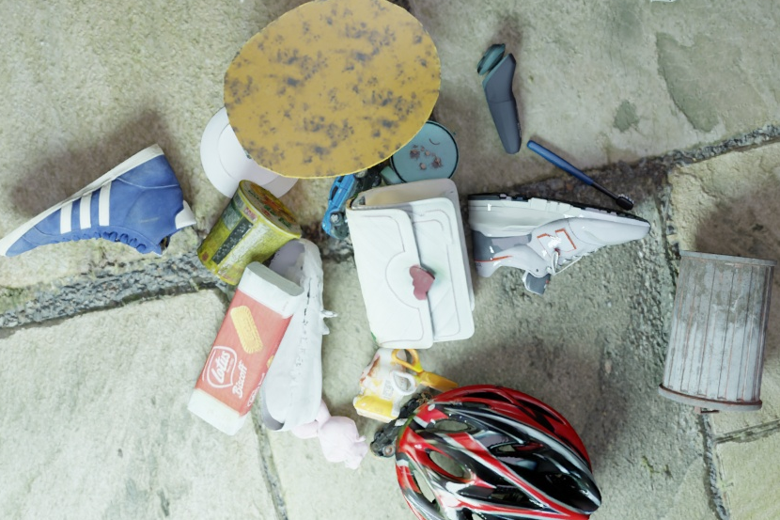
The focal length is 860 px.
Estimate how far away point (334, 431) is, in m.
1.122
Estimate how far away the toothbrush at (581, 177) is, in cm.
115.5
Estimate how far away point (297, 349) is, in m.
1.075
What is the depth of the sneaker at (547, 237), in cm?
113.3
